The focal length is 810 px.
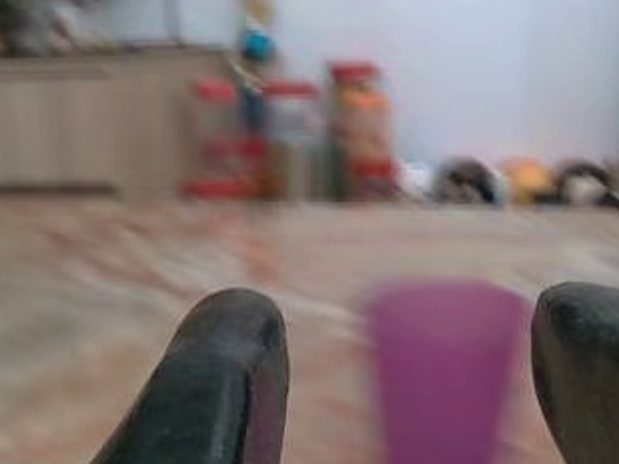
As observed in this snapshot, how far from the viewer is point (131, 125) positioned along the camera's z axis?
105.7 centimetres

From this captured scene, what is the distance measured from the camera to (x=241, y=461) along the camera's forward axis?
0.06 metres

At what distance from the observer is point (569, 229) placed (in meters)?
0.83

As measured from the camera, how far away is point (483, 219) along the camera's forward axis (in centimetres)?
86.0

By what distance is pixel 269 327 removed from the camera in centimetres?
9.1

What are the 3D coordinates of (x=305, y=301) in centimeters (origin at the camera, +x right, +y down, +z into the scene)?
(-0.4, 4.9, 57.4)

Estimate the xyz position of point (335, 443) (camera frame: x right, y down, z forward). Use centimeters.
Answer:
(1.1, 9.7, 37.0)

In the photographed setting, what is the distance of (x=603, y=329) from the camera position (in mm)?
82

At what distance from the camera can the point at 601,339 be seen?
0.264 feet

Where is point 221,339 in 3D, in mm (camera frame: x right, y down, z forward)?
(-9, 11, 81)

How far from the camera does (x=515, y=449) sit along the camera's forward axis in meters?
0.36

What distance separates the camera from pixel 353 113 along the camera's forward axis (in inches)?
53.00
